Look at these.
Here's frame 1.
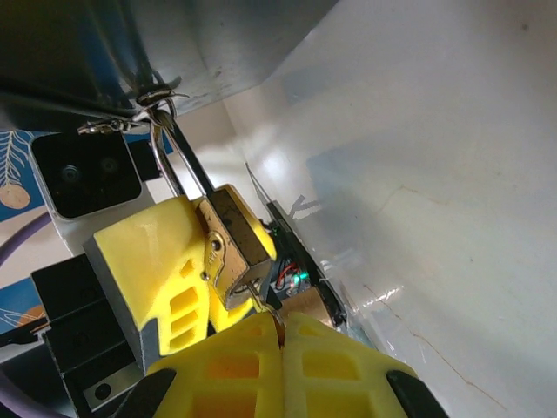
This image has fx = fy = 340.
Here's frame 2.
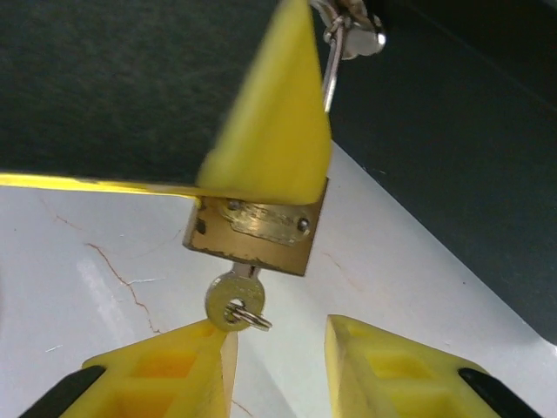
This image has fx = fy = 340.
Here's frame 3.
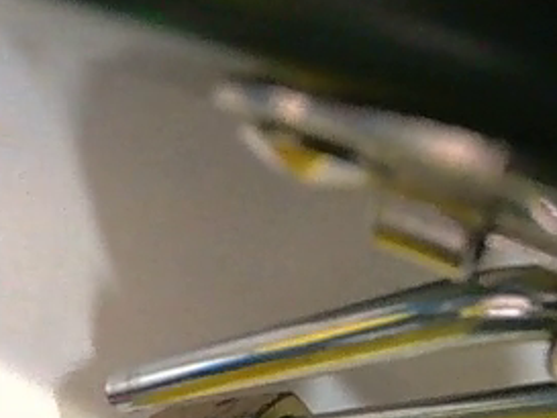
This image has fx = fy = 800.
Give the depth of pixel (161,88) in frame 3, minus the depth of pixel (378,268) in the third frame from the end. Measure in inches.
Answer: -1.1 inches.
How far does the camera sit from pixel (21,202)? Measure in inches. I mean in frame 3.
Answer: About 5.3 inches.
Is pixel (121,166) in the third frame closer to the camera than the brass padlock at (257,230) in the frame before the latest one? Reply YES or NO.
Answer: NO.
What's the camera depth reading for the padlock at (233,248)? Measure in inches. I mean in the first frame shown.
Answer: About 3.6 inches.
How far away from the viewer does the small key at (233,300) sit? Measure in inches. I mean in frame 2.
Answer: About 3.0 inches.
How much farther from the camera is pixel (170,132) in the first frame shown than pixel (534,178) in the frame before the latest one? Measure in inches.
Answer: 1.2 inches.
